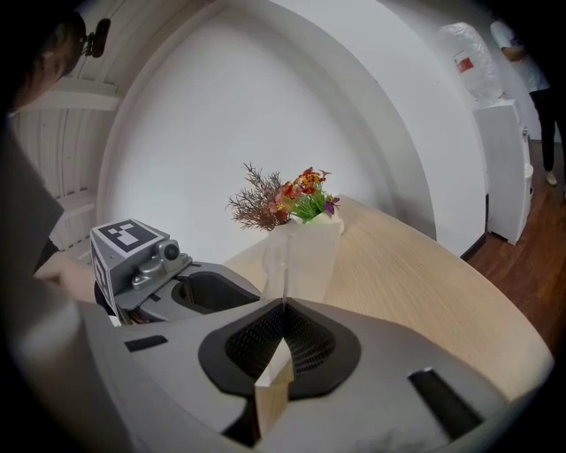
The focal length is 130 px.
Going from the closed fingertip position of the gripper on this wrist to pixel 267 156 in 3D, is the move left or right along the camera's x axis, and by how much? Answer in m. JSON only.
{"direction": "left", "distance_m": 0.085}

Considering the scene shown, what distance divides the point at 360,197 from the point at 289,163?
1.413 feet

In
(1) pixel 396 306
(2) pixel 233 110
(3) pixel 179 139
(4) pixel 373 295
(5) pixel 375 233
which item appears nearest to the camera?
(1) pixel 396 306

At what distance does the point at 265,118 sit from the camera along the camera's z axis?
0.596m

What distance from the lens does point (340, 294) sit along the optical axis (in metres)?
0.188

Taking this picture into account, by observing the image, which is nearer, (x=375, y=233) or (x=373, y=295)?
(x=373, y=295)

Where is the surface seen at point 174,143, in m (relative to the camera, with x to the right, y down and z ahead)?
(-0.763, -0.593, 0.681)

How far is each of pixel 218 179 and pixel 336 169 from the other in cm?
67.8

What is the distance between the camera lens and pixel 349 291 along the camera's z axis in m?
0.181

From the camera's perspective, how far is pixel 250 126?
62.0 cm

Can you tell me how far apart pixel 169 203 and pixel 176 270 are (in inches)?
42.25

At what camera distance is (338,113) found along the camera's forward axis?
0.542m

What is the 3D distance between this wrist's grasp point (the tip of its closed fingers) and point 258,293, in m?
0.034

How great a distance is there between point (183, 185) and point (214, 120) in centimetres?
47.2

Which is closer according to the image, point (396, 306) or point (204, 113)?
point (396, 306)

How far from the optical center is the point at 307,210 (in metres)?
0.332

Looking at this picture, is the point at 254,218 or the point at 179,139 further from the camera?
the point at 179,139

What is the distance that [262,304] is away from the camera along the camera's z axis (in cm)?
9.6

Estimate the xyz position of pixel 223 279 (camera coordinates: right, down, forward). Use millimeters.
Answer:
(-68, 55, 135)

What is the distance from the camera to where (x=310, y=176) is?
32.4 cm

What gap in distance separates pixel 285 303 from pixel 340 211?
44.4 centimetres

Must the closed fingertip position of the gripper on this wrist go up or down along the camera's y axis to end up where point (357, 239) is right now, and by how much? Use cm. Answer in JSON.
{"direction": "up", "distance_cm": 3.0}

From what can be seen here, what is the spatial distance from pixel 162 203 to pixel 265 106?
1023 millimetres

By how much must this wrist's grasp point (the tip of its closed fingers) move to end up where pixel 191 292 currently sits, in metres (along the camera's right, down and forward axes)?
(-0.096, 0.017, 0.017)

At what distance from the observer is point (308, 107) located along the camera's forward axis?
551 mm

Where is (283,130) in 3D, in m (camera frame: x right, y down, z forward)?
(-0.006, -0.518, 0.612)

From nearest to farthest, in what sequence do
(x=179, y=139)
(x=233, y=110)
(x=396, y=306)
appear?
(x=396, y=306)
(x=233, y=110)
(x=179, y=139)
